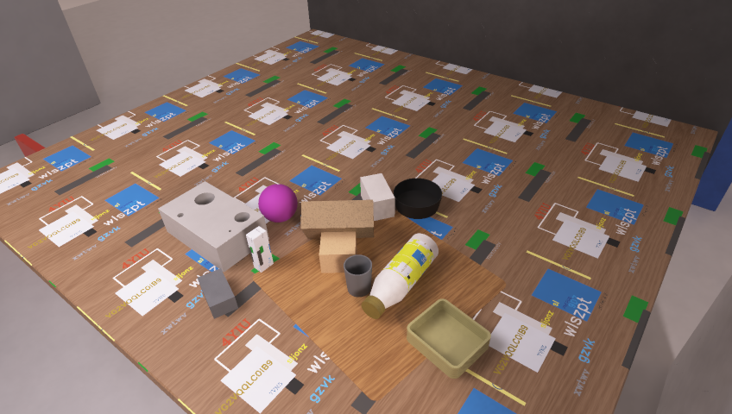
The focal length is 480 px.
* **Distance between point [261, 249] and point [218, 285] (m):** 0.079
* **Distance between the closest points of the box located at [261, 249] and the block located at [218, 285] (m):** 0.047
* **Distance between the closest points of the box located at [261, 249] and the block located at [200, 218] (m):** 0.031
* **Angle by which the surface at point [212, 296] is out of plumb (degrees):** 90
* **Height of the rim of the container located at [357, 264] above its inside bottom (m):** 0.045
